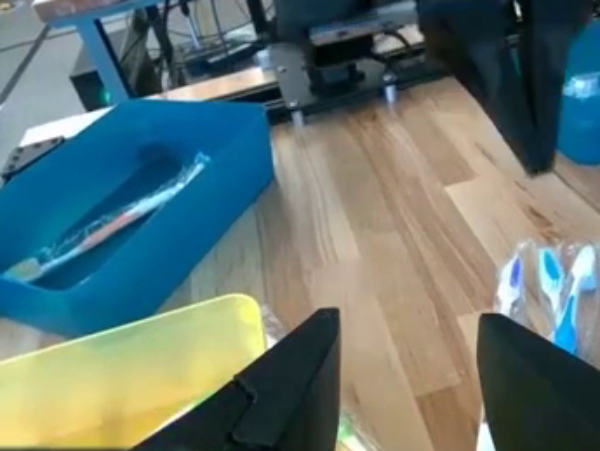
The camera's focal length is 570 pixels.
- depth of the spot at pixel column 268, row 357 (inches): 3.3
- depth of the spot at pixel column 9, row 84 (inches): 151.3
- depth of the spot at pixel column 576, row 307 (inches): 12.8
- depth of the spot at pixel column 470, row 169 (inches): 19.4
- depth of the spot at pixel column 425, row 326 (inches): 14.3
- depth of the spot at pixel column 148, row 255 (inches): 16.6
